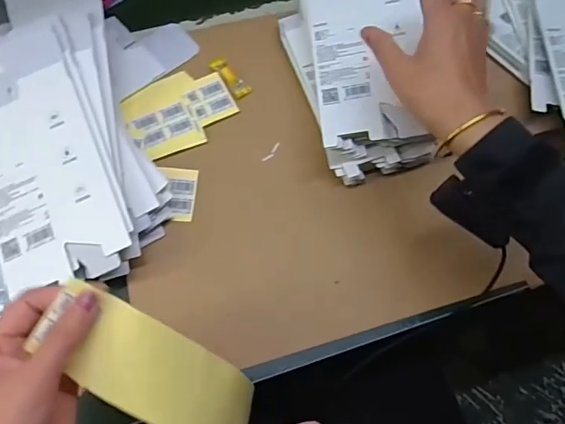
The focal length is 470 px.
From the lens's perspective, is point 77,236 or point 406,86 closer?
point 406,86

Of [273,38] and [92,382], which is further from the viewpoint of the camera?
[273,38]

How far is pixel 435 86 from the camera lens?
380mm

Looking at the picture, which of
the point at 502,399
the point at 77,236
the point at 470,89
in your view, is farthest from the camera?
the point at 502,399

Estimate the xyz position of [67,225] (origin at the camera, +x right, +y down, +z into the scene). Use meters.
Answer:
(-0.203, 0.013, 0.439)

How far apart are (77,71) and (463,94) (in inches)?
14.93

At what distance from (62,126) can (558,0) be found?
21.98 inches

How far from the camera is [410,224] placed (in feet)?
1.719

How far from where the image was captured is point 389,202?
539mm

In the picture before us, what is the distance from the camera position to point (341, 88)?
1.598 ft

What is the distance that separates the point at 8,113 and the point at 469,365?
1126mm

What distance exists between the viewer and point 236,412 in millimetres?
400

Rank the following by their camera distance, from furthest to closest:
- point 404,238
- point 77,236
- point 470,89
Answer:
1. point 404,238
2. point 77,236
3. point 470,89

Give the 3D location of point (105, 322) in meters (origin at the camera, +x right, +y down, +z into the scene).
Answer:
(-0.121, 0.075, 0.320)

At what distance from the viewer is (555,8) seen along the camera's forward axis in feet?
1.723

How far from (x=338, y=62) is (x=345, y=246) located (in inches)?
8.30

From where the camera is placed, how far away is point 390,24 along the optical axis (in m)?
0.496

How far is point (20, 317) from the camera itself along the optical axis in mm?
309

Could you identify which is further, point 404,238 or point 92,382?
point 404,238

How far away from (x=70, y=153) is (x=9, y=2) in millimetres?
227

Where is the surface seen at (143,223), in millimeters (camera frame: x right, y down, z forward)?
(-139, 11, 466)

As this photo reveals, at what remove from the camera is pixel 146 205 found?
46.6cm

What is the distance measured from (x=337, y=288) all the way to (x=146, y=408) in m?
0.279
